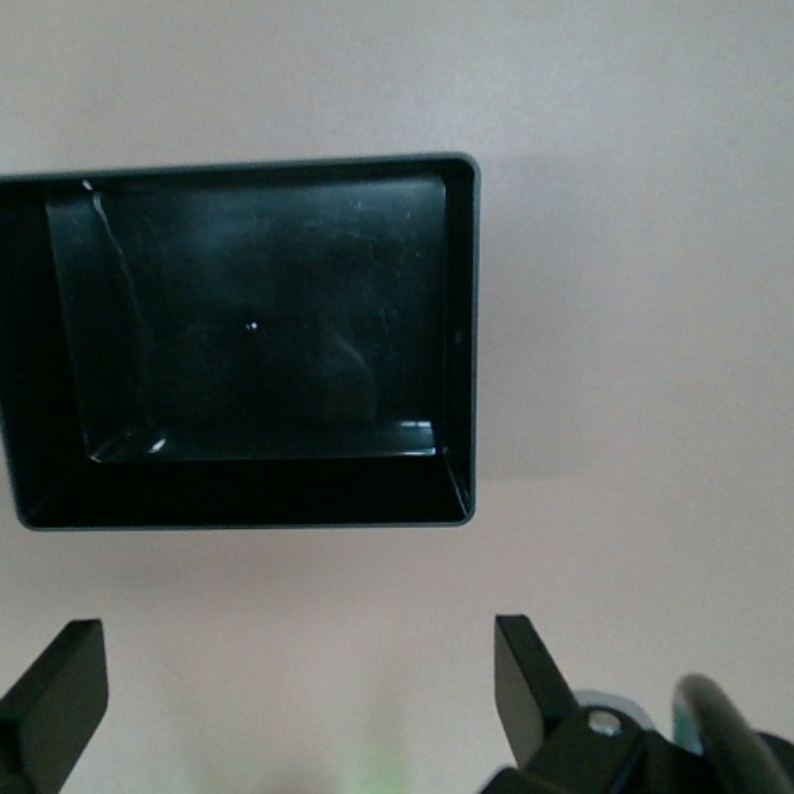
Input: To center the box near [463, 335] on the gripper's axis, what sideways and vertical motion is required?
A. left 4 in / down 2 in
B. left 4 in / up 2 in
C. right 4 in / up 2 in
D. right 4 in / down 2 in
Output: C. right 4 in / up 2 in
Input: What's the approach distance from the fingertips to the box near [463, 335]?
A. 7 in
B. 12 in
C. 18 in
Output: B. 12 in
